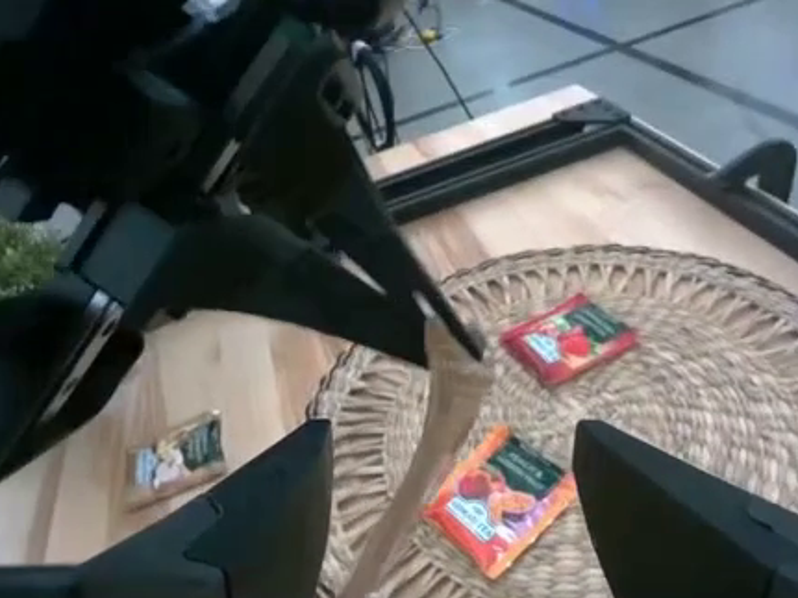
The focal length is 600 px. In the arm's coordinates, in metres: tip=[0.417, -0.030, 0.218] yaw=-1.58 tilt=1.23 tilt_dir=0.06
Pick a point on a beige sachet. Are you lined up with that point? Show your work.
Beige sachet: pixel (461, 376)
Where the gripper would land if lowered straight down: below the image
Error right in the image ≈ 0.002 m
Error up in the image ≈ 0.036 m
Image right, in the arm's axes = (cos(yaw), sin(yaw)) = (cos(-1.58), sin(-1.58)) = (-0.009, -1.000)
Image up, in the arm's axes = (-sin(yaw), cos(yaw)) = (1.000, -0.009)
Move = error right · image right + error up · image up = 0.002 · (-0.009, -1.000) + 0.036 · (1.000, -0.009) = (0.036, -0.002) m
Goal = tip + move = (0.417, -0.030) + (0.036, -0.002) = (0.453, -0.032) m
Distance to move = √(0.036² + (-0.002)²) = 0.036 m
Lined up (within 0.02 m)? 0.036 ≥ 0.02, so no
